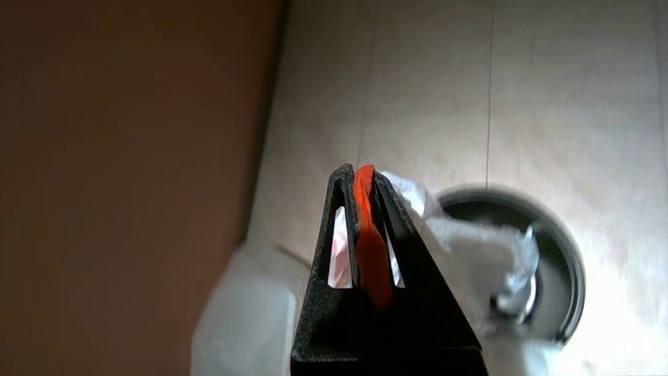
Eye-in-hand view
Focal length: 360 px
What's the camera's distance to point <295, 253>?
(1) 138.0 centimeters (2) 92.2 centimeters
2
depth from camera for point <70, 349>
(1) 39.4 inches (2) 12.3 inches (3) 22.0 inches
3
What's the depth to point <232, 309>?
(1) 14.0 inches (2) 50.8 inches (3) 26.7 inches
3
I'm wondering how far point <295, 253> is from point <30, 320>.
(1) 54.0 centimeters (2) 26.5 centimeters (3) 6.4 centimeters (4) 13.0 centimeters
1
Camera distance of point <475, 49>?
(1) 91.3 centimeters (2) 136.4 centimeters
1
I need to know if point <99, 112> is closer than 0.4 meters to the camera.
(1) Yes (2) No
2
